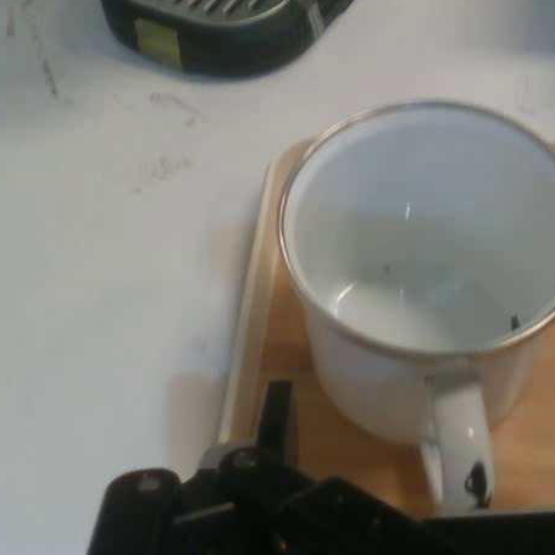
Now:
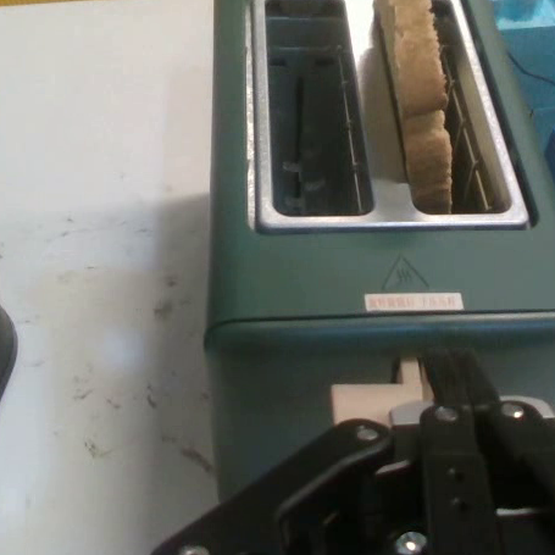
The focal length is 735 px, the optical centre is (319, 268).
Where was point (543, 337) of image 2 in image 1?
out of view
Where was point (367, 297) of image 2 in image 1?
out of view
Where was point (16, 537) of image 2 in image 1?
[417, 8]
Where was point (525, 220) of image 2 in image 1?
out of view
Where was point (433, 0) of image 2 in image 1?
out of view
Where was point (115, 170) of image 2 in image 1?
out of view
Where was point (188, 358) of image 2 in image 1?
out of view
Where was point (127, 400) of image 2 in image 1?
out of view
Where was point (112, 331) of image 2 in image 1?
out of view
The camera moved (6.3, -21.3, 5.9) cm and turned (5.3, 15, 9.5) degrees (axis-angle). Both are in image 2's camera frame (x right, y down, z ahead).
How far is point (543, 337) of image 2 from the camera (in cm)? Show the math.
In image 1: out of view, so can't triangulate
Estimated depth ≈ 22.7 cm
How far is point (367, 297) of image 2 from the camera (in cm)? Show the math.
In image 1: out of view, so can't triangulate
Estimated depth ≈ 22.5 cm
